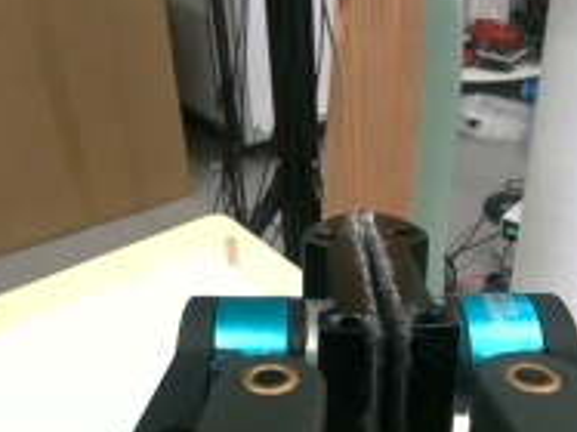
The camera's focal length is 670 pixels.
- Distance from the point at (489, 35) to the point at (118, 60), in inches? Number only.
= 64.6
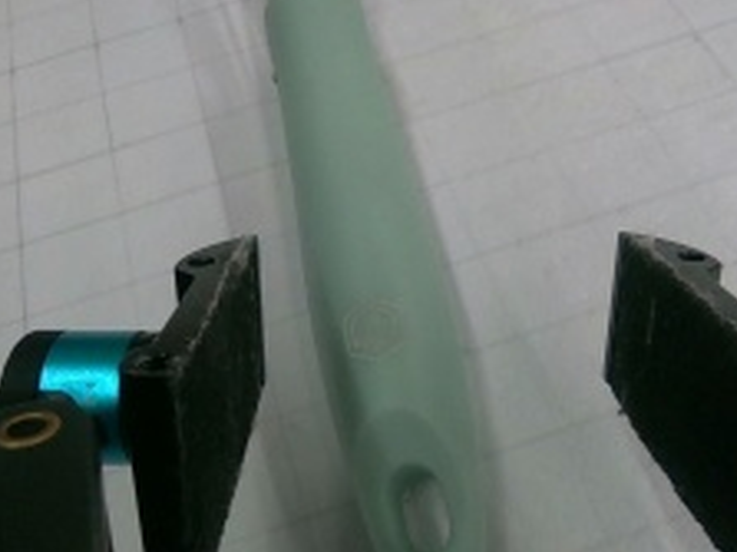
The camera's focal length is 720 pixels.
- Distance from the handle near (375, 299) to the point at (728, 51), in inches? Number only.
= 4.6
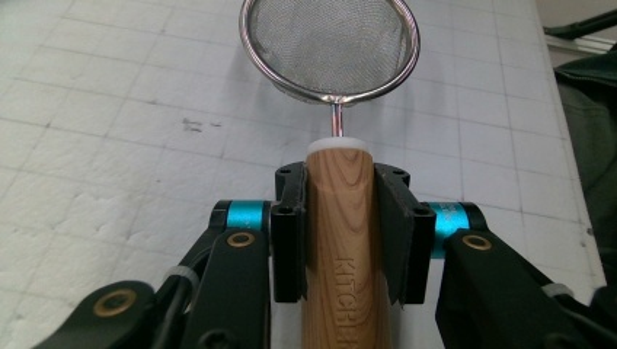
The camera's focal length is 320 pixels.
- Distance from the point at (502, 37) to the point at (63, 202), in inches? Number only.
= 8.5
